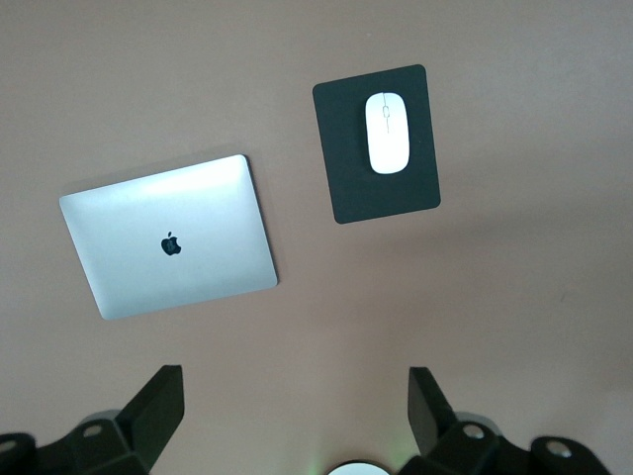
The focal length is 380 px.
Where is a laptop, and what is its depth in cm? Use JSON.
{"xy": [169, 236], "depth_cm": 60.1}
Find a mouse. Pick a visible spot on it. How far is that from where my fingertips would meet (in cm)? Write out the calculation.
Where the fingertips would meet: at (295, 386), depth: about 16.4 cm
Mouse: at (387, 133), depth: about 54.3 cm
Forward = object depth - fingertip depth = 54.3 - 16.4 = 37.9 cm
Right of the fingertips: about 10.6 cm
Down from the fingertips: about -21.6 cm
Total distance = sqrt(forward^2 + right^2 + down^2) = sqrt(37.9^2 + 10.6^2 + (-21.6)^2) = 44.9 cm
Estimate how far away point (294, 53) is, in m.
0.55
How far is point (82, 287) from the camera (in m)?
0.64
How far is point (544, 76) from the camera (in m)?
0.55
